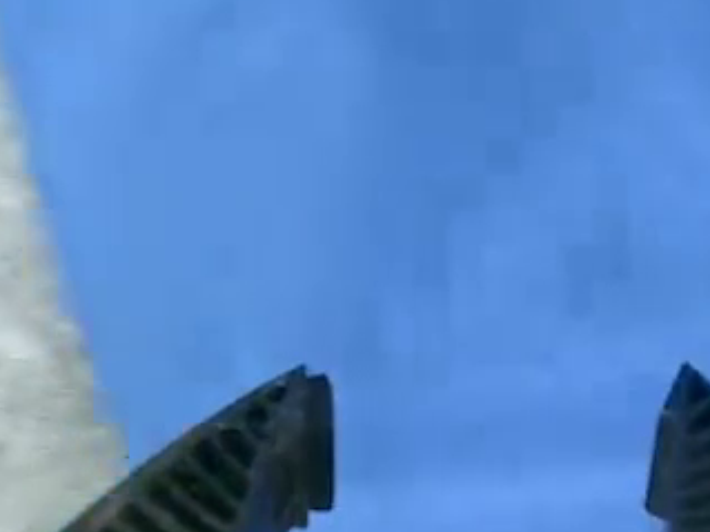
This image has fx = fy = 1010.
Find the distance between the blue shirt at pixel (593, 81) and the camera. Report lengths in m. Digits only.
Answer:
0.188
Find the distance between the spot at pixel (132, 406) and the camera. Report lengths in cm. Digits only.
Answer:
22.4
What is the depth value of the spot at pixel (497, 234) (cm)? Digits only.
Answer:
20.1
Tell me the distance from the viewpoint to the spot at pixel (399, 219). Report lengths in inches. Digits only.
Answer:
7.9
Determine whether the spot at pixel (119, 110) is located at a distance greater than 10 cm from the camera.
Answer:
yes
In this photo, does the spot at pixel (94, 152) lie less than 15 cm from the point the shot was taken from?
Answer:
no
